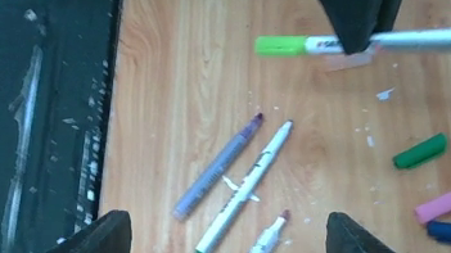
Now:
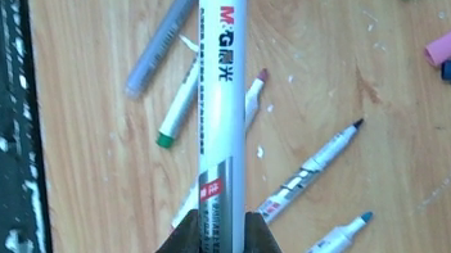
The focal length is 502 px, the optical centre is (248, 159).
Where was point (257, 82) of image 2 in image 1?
[280, 220]
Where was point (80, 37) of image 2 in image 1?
[143, 167]
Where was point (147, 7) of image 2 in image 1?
[200, 151]
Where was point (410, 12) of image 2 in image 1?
[404, 180]
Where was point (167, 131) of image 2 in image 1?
[202, 249]
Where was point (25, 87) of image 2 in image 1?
[90, 199]
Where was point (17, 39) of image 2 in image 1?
[92, 161]
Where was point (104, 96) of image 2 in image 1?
[155, 215]
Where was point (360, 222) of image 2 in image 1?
out of view
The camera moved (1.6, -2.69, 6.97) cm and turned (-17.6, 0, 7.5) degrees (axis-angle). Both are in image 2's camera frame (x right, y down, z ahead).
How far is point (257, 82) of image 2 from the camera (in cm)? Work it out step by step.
Match in image 1: (280, 220)
Lens distortion: small
Corrected for the turn = (280, 220) rotated by (17.6, 0, -7.5) degrees = (278, 60)
Parallax in y = 60 − 82 = -22 px
Pixels from centre = 60 − 159 = -99 px
Depth = (focal length × move down − pixels from centre × move ahead) / parallax = (502 × (-2.69) − (-99) × 6.97) / (-22) = (-1350.38 − (-690.03)) / (-22) = -660.35 / (-22) = 30.0 cm
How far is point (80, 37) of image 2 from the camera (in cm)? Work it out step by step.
Match in image 1: (143, 167)
Lens distortion: small
Corrected for the turn = (143, 167) rotated by (17.6, 0, -7.5) degrees = (130, 24)
Parallax in x = 130 − 80 = 50 px
Pixels from centre = 130 − 248 = -118 px
Depth = (focal length × move right − pixels from centre × move ahead) / parallax = (502 × 1.6 − (-118) × 6.97) / 50 = (803.2 − (-822.46)) / 50 = 1625.66 / 50 = 32.5 cm
